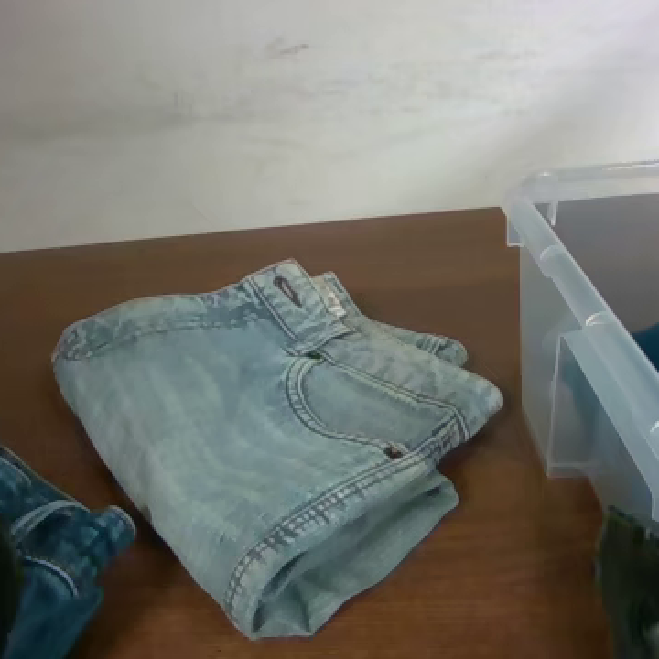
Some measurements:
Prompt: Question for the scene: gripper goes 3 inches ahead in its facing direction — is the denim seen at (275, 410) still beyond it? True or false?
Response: true

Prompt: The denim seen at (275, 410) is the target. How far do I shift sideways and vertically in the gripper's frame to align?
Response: Go 0.8 inches to the left and 4.5 inches down.

